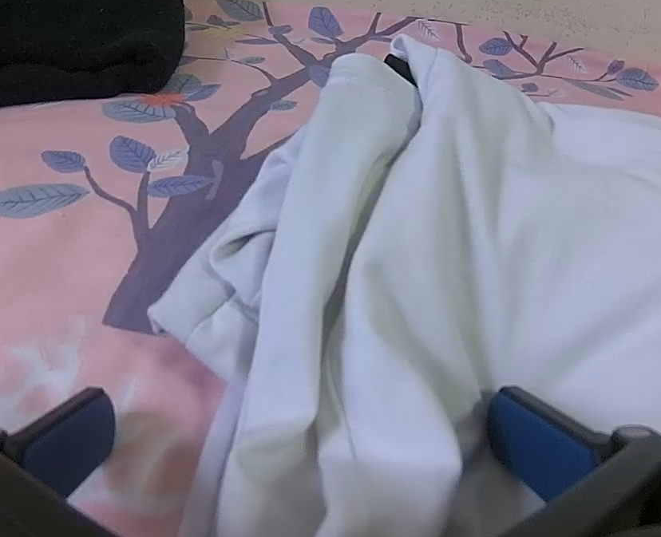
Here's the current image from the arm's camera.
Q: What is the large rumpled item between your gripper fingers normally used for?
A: It looks like a piece of clothing, which is normally worn on the body.
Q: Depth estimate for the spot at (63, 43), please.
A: 30 cm.
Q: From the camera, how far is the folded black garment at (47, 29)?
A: 31 cm.
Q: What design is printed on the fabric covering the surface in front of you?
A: It has a picture of a tree with a purplish trunk, branches and bluish leaves.
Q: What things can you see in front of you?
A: I can see a pale garment, part of a black cloth item, and the printed pink fabric they are lying on, along with my two gripper fingers.
